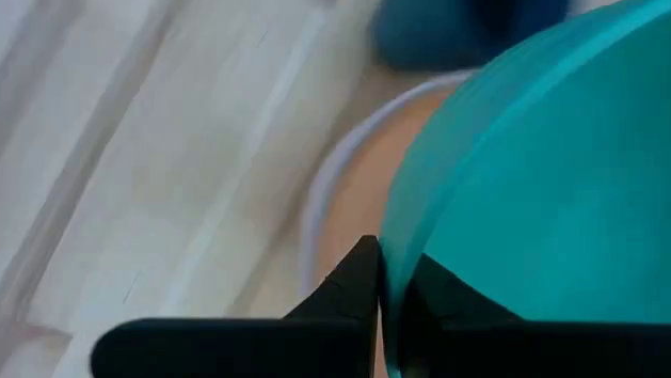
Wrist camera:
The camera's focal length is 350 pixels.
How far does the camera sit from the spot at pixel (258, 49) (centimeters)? 21 centimeters
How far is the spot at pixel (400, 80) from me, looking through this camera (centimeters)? 24 centimeters
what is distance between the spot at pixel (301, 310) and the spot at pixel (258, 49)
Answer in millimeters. 186 millimeters
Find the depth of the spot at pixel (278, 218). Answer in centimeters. 23 centimeters
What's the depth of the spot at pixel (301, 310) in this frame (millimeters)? 62 millimeters
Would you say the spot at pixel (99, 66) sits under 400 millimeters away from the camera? yep
